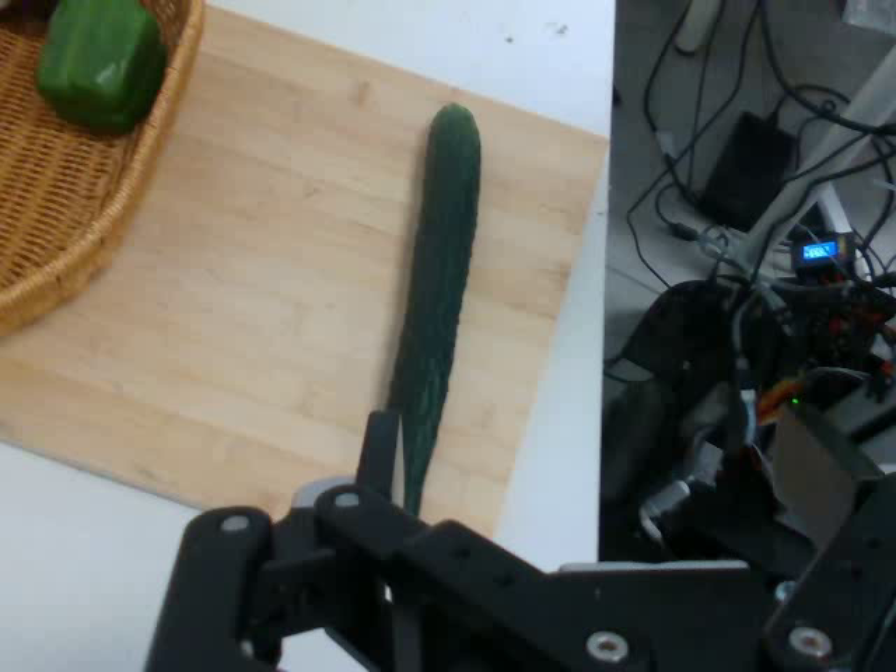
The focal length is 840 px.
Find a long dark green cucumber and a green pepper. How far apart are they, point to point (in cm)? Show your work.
Long dark green cucumber: pixel (445, 230), depth ≈ 56.4 cm
Green pepper: pixel (104, 56), depth ≈ 53.8 cm
Offset across the image ≈ 23.9 cm
Depth offset = 56.4 - 53.8 = 2.6 cm
Total distance = √(offset across the image² + depth offset²) = √(23.9² + 2.6²) = 24.0 cm
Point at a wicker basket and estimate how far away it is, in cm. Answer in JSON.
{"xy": [73, 182], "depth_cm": 56.8}
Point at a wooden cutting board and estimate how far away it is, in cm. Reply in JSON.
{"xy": [216, 371], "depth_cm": 53.1}
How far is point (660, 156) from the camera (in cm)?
181.9
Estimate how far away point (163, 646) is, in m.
0.10
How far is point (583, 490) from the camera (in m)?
0.54
